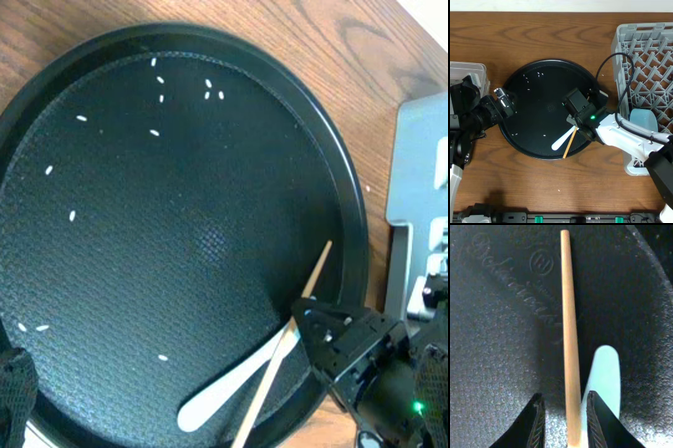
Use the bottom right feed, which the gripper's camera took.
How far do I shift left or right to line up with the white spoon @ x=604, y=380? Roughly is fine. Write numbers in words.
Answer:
two centimetres to the right
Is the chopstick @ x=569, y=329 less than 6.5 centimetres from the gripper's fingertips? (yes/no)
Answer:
yes
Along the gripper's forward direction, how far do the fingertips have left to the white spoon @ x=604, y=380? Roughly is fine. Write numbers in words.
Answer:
one centimetre
